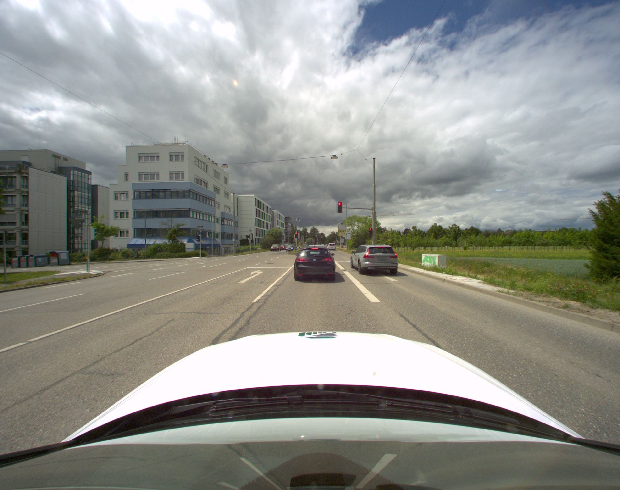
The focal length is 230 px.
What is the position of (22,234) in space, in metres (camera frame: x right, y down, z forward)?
(-55.03, -1.73, 43.68)

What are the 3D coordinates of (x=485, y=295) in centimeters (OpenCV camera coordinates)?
(477, 143, 647)

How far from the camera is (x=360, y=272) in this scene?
37.8ft

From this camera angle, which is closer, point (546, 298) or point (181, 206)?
point (546, 298)

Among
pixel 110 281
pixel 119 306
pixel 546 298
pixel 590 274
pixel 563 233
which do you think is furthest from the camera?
pixel 563 233

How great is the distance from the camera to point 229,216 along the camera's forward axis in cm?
6185

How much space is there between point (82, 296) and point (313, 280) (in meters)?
7.74

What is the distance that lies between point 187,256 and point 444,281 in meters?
34.6

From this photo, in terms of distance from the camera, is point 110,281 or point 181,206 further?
point 181,206

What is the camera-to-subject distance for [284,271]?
12.8 m

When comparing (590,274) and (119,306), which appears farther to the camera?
(590,274)

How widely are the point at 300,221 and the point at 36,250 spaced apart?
51.7m

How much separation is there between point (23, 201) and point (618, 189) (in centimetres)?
7850

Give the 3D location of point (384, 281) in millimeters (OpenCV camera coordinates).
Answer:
(2770, 1483, 9109)

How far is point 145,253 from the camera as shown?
3365cm

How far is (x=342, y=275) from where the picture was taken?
11.0 m

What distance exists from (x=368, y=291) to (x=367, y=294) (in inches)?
18.5

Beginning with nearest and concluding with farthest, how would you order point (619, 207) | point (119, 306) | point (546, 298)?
point (546, 298) < point (119, 306) < point (619, 207)

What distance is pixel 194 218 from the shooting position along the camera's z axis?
1793 inches

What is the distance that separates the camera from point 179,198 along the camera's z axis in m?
43.7

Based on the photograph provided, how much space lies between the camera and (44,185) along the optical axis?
152 ft

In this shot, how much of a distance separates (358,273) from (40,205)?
66266 millimetres

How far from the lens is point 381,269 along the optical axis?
1113cm
